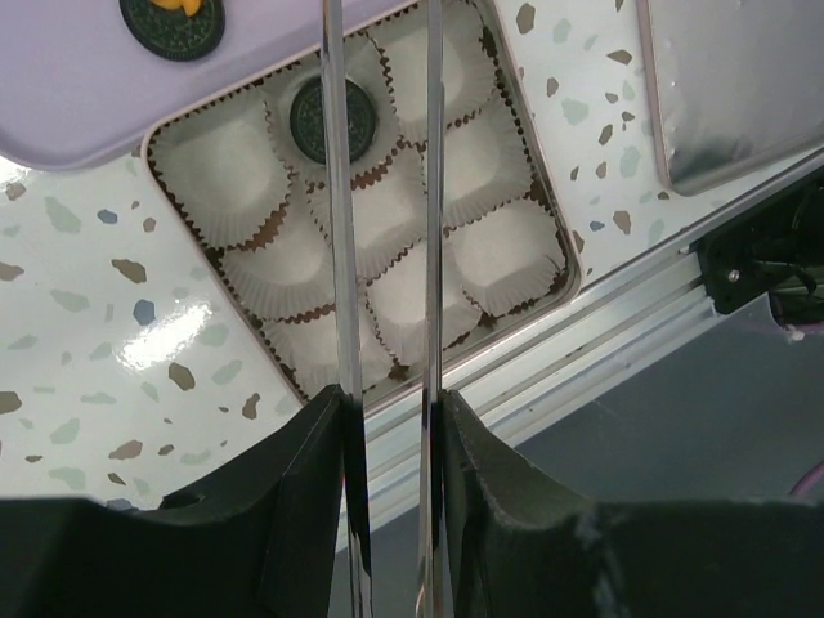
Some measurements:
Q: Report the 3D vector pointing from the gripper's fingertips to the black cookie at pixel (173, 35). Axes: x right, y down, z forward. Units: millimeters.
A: (-111, -158, 90)
